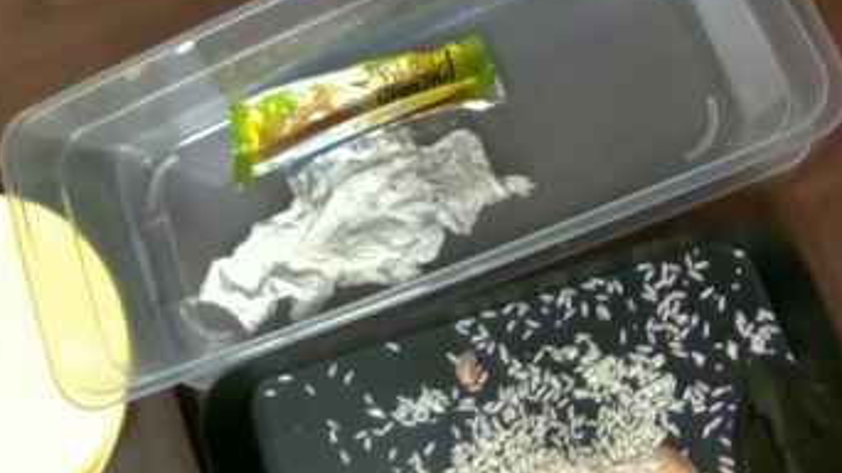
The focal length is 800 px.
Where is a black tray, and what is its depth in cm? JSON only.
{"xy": [269, 444], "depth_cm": 39.8}
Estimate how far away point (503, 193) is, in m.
0.372
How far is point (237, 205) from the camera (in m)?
0.419
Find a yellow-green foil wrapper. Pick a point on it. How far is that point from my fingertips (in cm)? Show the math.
Where the fingertips would meet: at (328, 423), depth ≈ 9.5 cm
Yellow-green foil wrapper: at (296, 119), depth ≈ 39.9 cm
Forward = object depth - fingertip depth = 39.9 - 9.5 = 30.4 cm
Right of the fingertips ≈ -1.7 cm
Down from the fingertips ≈ -4.0 cm
Distance = √(forward² + right² + down²) = √(30.4² + (-1.7)² + (-4.0)²) = 30.7 cm
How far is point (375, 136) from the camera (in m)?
0.391
